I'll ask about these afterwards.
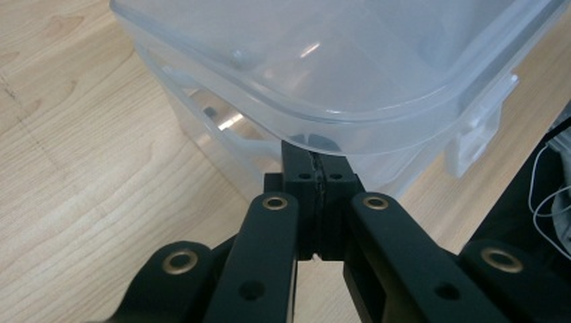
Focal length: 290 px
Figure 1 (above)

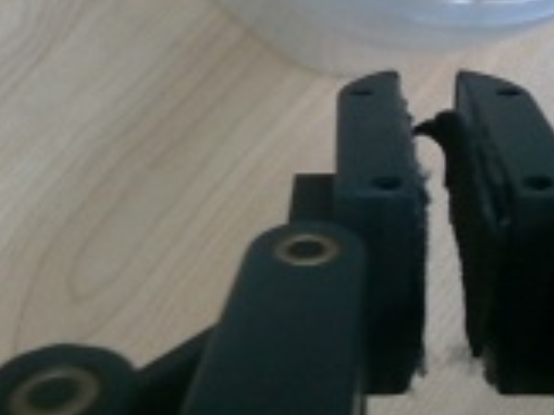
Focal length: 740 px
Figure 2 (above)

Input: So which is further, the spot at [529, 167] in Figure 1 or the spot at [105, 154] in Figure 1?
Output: The spot at [529, 167] in Figure 1
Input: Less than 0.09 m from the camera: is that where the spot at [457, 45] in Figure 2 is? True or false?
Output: False
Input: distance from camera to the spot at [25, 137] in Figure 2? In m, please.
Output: Approximately 0.199 m
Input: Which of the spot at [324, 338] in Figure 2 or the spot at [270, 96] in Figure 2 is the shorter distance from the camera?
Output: The spot at [324, 338] in Figure 2
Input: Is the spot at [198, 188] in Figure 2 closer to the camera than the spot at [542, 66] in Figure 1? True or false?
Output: True
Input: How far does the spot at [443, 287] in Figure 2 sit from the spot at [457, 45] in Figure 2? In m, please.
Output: Approximately 0.068 m
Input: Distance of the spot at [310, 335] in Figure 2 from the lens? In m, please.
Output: Approximately 0.065 m
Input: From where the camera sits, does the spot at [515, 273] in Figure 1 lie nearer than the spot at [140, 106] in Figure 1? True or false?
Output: True
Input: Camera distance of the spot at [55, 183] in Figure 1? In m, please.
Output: Approximately 0.235 m
